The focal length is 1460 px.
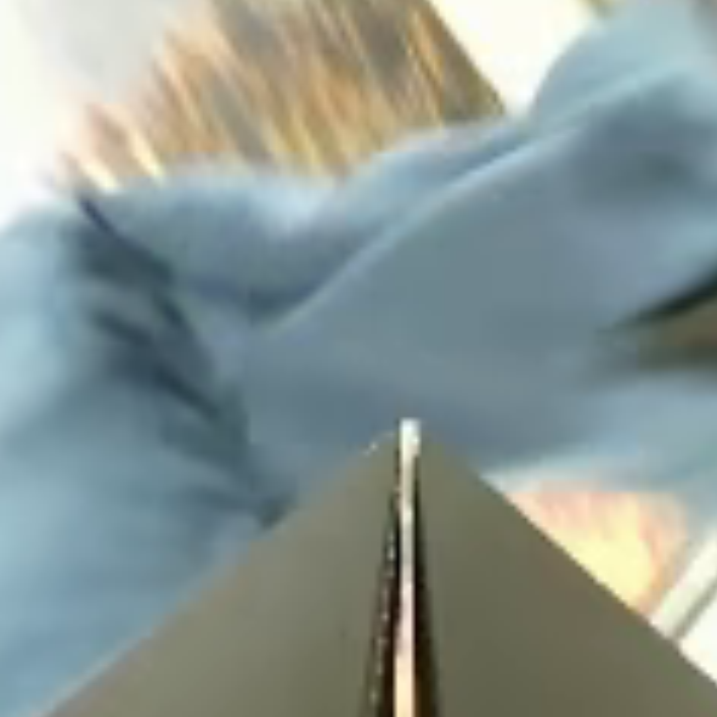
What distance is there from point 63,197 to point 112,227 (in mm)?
23

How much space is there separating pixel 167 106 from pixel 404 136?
127mm

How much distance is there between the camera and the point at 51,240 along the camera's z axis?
22.82 inches

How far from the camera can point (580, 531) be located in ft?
2.396

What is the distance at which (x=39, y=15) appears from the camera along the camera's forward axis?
585 millimetres

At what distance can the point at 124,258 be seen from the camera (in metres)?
0.597

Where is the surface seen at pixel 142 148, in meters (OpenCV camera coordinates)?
(-0.090, -0.087, 0.605)

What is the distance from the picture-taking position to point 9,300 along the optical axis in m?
0.564

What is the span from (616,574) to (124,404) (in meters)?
0.286

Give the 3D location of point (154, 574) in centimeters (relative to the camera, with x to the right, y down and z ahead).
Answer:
(-8.0, 8.5, 58.4)

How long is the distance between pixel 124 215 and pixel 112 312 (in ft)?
0.131

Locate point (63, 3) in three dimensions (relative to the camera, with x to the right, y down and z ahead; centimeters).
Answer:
(-12.0, -14.5, 59.2)

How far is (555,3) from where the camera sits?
0.743 meters

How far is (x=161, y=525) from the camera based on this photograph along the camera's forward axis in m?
0.588

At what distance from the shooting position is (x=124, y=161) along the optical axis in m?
0.600

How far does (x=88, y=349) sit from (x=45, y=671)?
123 millimetres

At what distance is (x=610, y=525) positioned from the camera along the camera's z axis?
0.740 meters
